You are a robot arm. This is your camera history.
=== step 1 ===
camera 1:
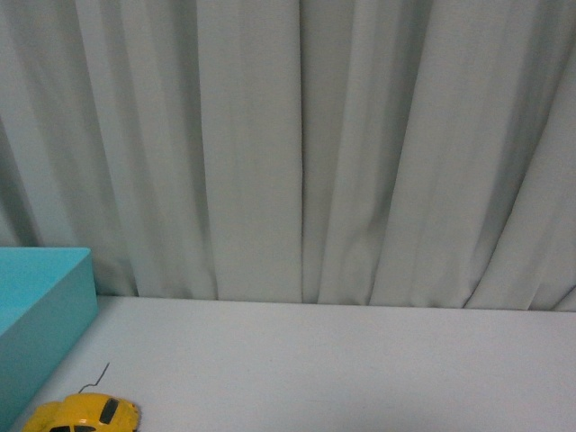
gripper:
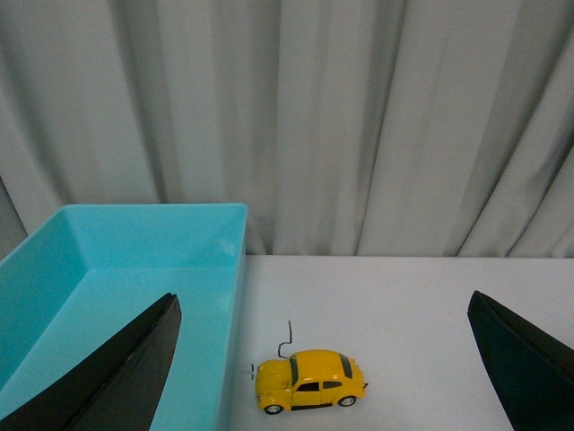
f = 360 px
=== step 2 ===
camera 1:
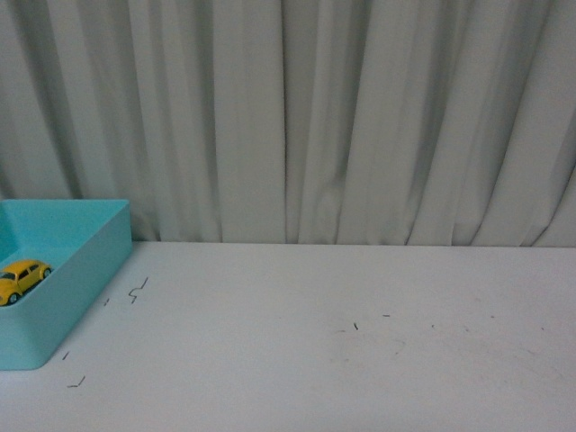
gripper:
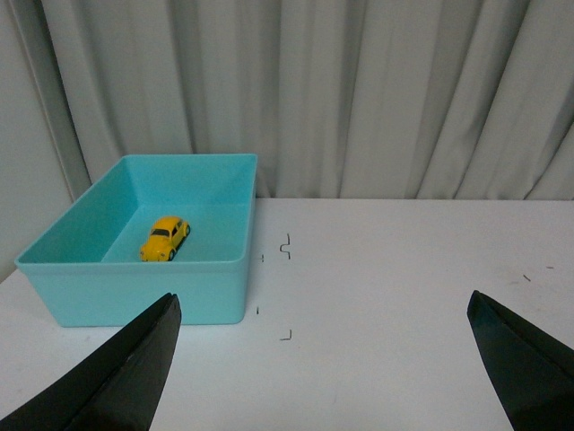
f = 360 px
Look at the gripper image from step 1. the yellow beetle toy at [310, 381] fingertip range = 253 mm.
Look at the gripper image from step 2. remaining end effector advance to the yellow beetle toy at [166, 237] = 345 mm.
